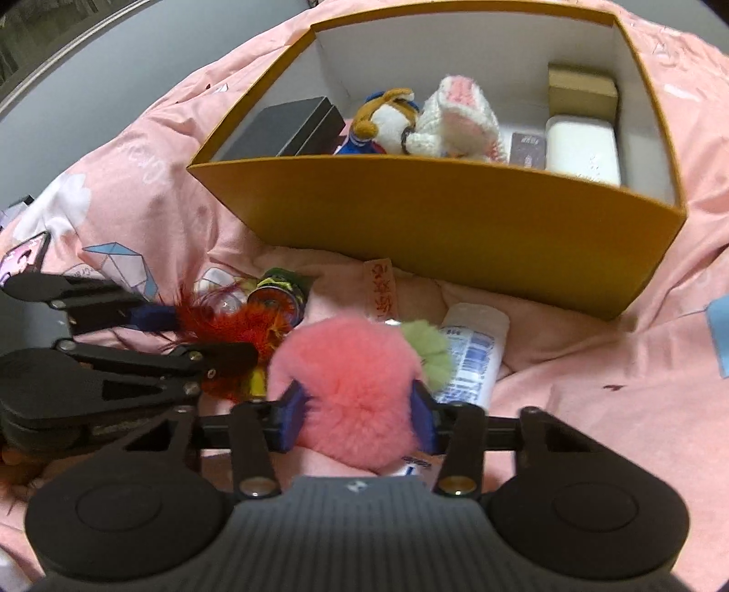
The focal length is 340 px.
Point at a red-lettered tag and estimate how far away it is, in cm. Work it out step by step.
Position in the image: (381, 292)
Opposite edges: (366, 291), (395, 288)
Span in pixels = sqrt((395 - 366)^2 + (291 - 288)^2) = 29 px
True span: about 2.0 cm
Depth = focal length * true span / span in pixels = 340 * 2.0 / 29 = 23.4 cm
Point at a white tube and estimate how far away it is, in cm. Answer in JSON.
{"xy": [474, 360], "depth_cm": 18.0}
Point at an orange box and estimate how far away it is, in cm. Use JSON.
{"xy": [433, 219], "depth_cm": 16.5}
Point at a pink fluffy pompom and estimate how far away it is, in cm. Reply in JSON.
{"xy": [351, 383], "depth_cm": 13.4}
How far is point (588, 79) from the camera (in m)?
0.179
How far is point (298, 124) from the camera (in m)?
0.214
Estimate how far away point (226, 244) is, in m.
0.297
